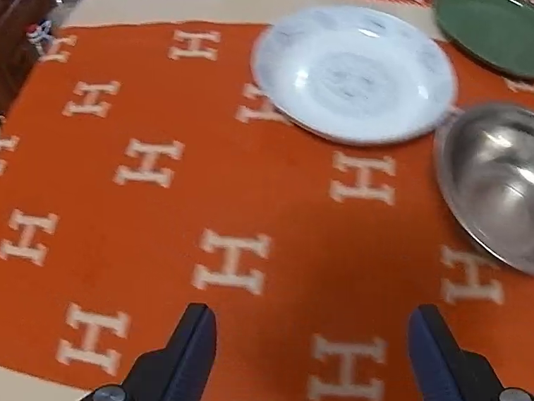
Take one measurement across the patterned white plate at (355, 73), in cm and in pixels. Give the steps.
Physical size ≈ 18.2 cm
Opposite edges: (253, 51), (455, 99)
Apparent size = √((455 − 253)² + (99 − 51)²) = 208 px
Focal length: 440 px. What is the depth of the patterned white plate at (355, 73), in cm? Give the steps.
Distance = focal length × physical size / apparent size = 440 × 18.2 / 208 = 38.5 cm
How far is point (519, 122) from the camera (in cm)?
32.7
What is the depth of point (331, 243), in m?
0.310
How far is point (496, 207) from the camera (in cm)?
33.0
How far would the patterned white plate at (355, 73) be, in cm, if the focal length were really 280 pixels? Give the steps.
Distance = focal length × physical size / apparent size = 280 × 18.2 / 208 = 24.5 cm
